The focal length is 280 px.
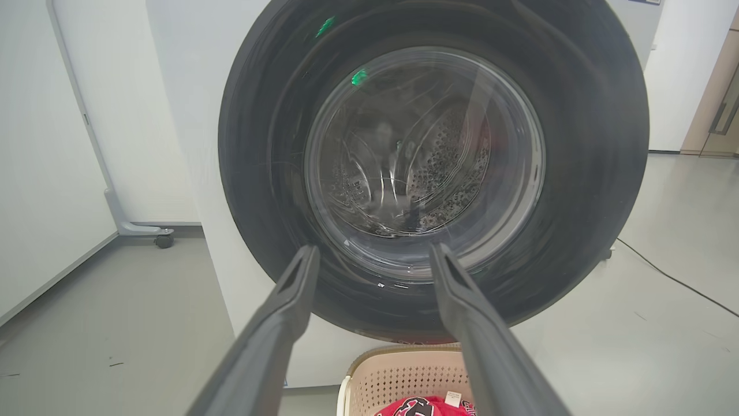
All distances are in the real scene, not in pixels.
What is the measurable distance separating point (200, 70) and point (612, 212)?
49.0 centimetres

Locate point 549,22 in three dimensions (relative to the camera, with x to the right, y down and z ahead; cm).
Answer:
(17.7, -19.7, 27.0)

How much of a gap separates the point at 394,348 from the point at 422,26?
469 mm

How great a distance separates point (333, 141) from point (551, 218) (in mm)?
305

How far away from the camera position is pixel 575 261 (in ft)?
1.158

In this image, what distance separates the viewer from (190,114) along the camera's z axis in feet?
1.050

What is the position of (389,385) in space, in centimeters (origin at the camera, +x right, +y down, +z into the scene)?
(3.6, 29.7, 51.2)

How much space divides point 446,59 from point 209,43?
259 mm

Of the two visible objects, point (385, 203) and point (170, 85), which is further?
point (385, 203)

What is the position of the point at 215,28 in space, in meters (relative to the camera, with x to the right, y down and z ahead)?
(-0.160, -0.199, 0.283)

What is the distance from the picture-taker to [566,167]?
345 mm

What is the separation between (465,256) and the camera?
0.426m

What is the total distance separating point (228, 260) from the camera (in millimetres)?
414

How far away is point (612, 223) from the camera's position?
0.322m

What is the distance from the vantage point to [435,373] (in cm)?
50.4

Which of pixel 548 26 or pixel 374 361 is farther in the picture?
pixel 374 361

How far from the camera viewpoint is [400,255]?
42.7 cm

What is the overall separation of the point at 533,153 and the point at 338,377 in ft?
1.621

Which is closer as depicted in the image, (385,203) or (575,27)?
(575,27)

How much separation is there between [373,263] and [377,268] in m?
0.010

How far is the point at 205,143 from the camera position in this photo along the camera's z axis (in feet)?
1.102
